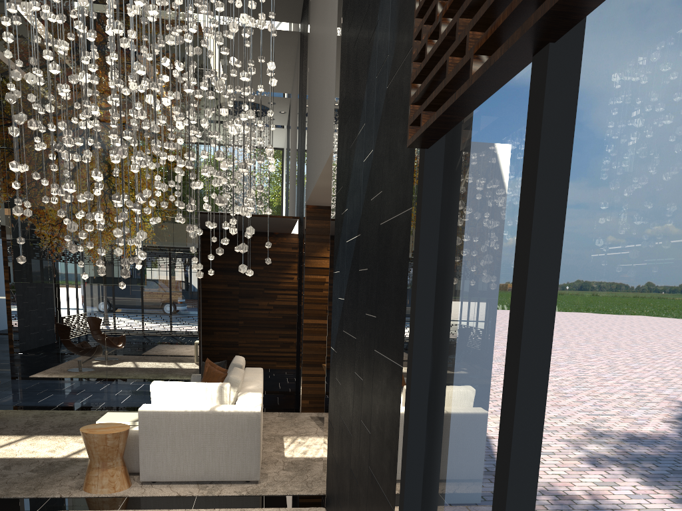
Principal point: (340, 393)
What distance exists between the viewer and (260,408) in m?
5.04

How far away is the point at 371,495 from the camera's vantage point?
266 cm

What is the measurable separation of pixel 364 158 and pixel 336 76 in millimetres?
1755

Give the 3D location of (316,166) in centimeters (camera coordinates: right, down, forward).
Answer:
(-25, -232, 587)

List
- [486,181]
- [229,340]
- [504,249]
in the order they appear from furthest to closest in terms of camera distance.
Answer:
[229,340] > [486,181] > [504,249]

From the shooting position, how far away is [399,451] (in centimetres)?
211

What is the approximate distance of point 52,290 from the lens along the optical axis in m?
8.61

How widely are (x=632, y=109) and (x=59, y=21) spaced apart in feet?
9.15

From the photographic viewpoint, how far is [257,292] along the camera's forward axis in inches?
467

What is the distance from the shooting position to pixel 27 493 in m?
4.68

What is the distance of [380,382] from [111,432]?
3.04 metres

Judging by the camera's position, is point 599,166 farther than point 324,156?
No

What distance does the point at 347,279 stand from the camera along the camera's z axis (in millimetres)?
3543

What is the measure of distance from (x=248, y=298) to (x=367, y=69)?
9.19 metres

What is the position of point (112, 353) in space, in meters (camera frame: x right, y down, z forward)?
(-3.54, -0.61, 8.89)

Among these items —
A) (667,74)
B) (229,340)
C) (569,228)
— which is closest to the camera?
(667,74)

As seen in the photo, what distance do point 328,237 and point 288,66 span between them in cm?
291

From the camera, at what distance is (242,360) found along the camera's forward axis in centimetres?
694

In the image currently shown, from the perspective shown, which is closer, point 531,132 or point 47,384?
point 531,132

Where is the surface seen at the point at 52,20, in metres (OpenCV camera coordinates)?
(-1.14, -1.47, 2.27)

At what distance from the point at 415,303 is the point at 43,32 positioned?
26.2 feet

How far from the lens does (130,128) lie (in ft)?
24.6

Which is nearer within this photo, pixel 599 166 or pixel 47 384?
pixel 599 166
